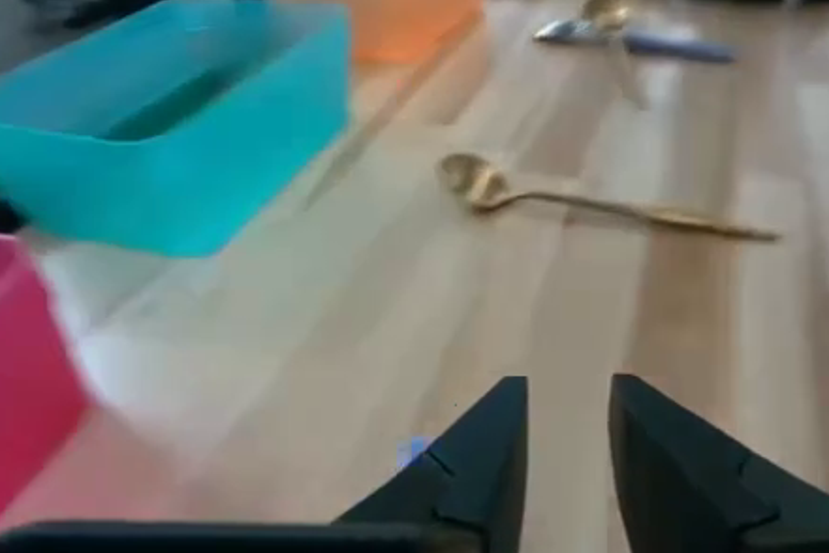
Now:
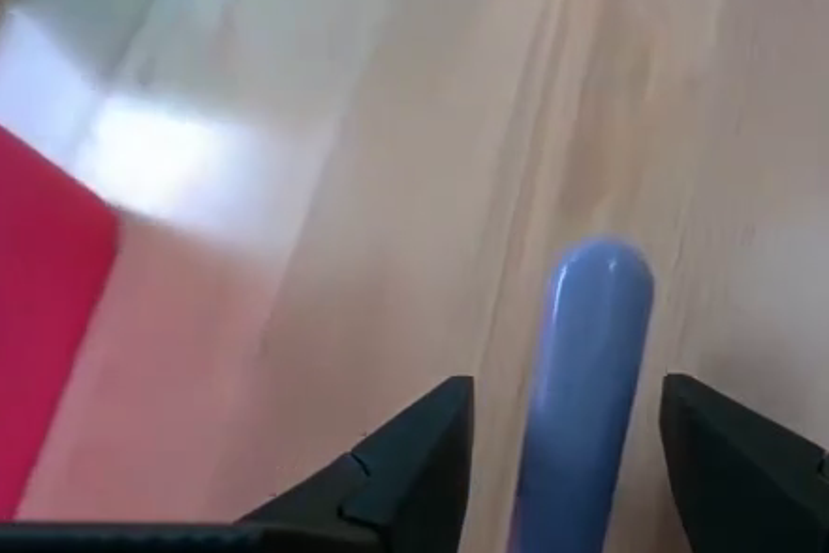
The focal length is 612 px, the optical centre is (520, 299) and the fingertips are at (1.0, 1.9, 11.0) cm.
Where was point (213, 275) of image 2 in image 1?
[150, 454]
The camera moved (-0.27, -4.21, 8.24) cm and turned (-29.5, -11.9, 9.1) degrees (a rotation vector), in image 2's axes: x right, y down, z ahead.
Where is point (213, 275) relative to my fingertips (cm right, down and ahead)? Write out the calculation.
In image 1: (150, 454)
Lens distortion: small
Without the rotation = (150, 454) rotated by (29.5, 11.9, -9.1) degrees = (313, 175)
Disparity in x = 313 - 213 = 100 px
Pixels from centre = 313 - 520 = -207 px
Depth = (focal length * move right - pixels from centre * move ahead) / disparity = (612 * (-0.27) - (-207) * 8.24) / 100 = (-165.24 - (-1705.68)) / 100 = 1540.44 / 100 = 15.4 cm
Right of the camera = (x - centre x) * depth / focal length = (213 - 520) * 15.4 / 612 = -7.7 cm
Down from the camera = (y - centre y) * depth / focal length = (275 - 299) * 15.4 / 612 = -0.6 cm
Offset = (right, down, depth) - fingertips = (-7.7, -0.6, 15.4) - (1.0, 1.9, 11.0) = (-8.7, -2.5, 4.4) cm
Would the fingertips close on that exact spot? no
